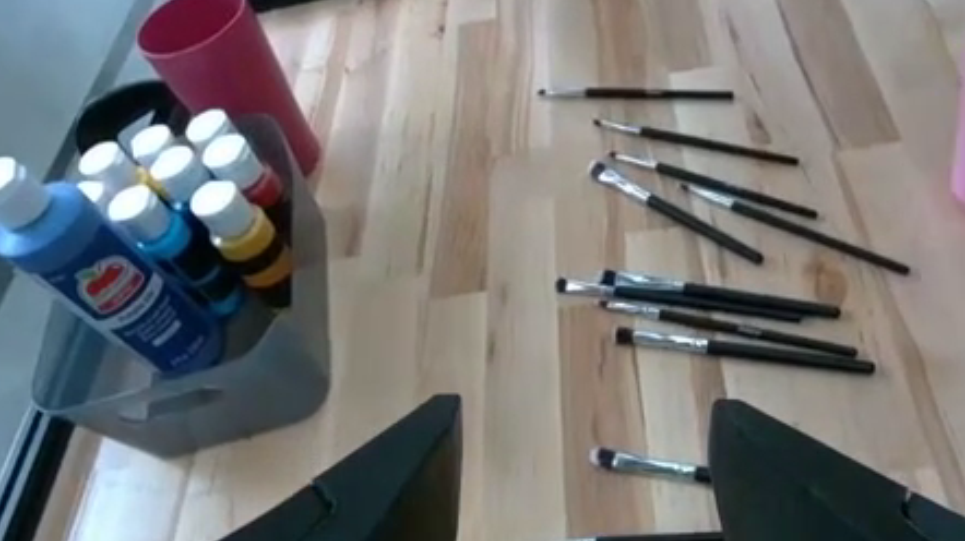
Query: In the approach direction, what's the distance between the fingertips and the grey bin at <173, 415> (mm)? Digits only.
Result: 242
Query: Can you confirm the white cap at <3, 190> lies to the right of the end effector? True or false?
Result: False
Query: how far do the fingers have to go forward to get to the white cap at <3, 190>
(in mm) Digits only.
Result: 232
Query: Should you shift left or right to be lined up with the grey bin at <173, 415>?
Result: left
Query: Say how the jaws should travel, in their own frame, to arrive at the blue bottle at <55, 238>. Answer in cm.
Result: left: 24.1; down: 2.4; forward: 24.0
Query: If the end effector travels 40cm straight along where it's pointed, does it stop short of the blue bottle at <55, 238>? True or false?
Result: False
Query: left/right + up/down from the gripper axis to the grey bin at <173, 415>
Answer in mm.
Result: left: 200; down: 122
